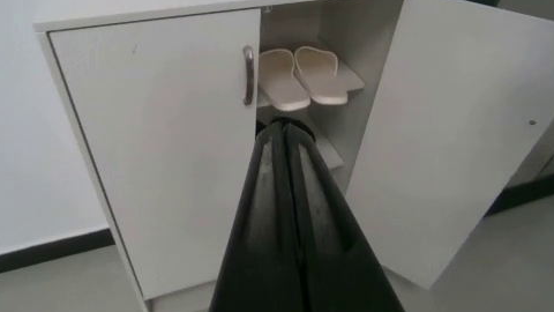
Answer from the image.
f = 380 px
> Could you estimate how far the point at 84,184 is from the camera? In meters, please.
0.910 m.
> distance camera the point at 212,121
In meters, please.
0.569 m.
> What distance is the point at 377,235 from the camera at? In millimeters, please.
911 mm.
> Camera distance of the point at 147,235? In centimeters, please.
68.2 cm.
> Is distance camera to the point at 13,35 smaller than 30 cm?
No.
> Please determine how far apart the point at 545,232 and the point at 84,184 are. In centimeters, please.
147.9 cm.
